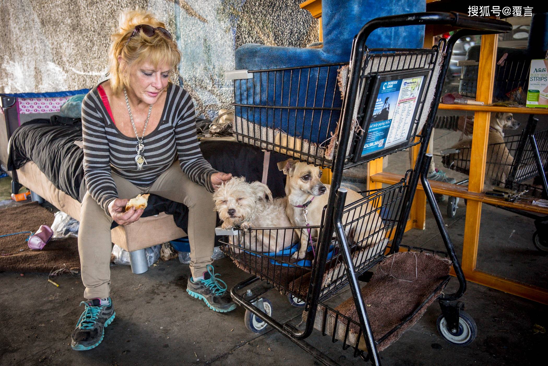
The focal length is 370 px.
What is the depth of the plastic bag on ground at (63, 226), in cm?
315.2
